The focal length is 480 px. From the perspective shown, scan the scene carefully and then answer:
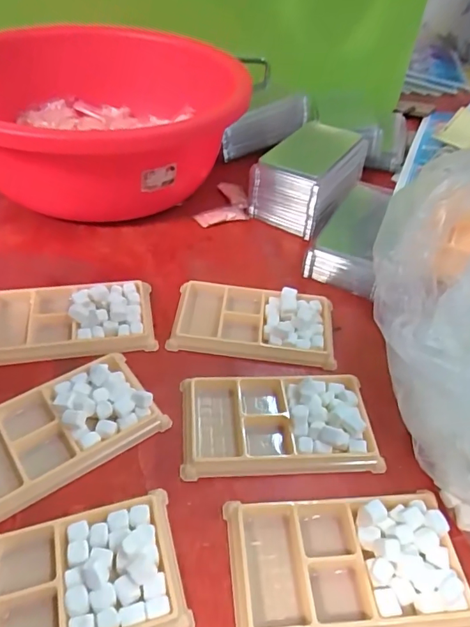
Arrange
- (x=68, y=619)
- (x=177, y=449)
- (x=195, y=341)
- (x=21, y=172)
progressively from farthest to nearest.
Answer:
1. (x=21, y=172)
2. (x=195, y=341)
3. (x=177, y=449)
4. (x=68, y=619)

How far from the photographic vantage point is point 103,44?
553mm

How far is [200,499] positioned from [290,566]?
66mm

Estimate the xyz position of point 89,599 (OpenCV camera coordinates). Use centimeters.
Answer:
(-7.7, 15.2, 25.3)

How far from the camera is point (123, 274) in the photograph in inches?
17.14

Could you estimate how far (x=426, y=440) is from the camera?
311 mm

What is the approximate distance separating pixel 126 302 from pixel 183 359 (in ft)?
0.23

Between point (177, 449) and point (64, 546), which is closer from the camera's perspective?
point (64, 546)

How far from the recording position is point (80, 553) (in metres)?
0.27

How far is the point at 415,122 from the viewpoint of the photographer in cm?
67.5

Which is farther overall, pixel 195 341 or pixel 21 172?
pixel 21 172

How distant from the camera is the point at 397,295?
33.6 cm

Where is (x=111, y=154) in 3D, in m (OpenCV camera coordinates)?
(-0.099, -0.127, 0.382)

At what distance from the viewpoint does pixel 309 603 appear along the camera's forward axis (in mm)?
266

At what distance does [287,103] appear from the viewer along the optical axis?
539 millimetres

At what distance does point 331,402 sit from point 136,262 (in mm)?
234

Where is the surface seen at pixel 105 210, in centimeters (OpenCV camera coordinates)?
(-12.5, -9.9, 46.2)

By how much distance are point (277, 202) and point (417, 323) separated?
217 mm

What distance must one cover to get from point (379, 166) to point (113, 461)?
45.7 cm

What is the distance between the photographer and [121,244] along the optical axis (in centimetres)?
48.1

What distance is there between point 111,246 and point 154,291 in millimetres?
74

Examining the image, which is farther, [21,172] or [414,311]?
[21,172]

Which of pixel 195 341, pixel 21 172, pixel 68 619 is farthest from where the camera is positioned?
pixel 21 172
